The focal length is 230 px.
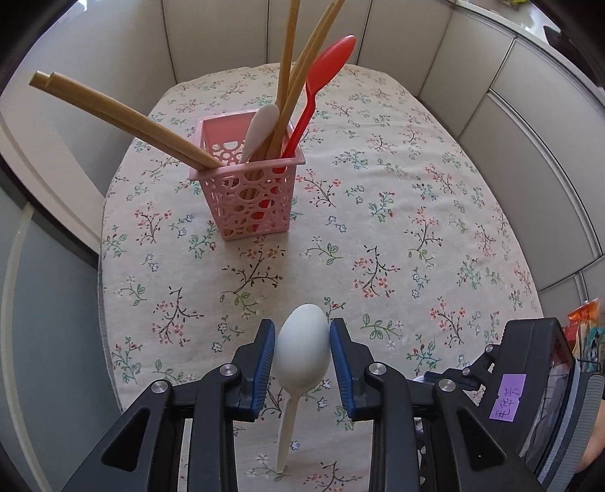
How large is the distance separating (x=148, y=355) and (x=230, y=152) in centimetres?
20.8

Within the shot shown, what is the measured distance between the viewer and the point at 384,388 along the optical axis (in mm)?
64

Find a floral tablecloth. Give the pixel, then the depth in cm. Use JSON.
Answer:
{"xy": [397, 226], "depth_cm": 25.6}

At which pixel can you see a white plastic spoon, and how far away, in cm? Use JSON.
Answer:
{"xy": [301, 347], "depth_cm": 10.3}

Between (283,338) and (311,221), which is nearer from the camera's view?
(283,338)

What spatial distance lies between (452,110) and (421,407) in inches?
47.84

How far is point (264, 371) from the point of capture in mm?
79

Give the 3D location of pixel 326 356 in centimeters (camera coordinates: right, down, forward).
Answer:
(1.2, 5.6, 10.8)

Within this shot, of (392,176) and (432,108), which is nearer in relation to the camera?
(392,176)

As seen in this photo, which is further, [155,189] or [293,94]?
[155,189]

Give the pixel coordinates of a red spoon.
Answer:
(321, 78)

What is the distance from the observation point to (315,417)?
160 mm

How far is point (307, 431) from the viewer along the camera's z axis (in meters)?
0.15

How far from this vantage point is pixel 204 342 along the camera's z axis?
180 mm

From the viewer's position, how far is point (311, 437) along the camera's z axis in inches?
5.91

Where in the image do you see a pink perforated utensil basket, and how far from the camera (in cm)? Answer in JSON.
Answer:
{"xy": [249, 197], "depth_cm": 17.7}

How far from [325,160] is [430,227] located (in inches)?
6.28

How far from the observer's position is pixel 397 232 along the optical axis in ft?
0.83

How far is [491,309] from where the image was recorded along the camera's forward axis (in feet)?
0.72

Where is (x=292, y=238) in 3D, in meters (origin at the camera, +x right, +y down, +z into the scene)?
(-0.010, -0.007, 0.235)

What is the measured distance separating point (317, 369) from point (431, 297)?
178mm
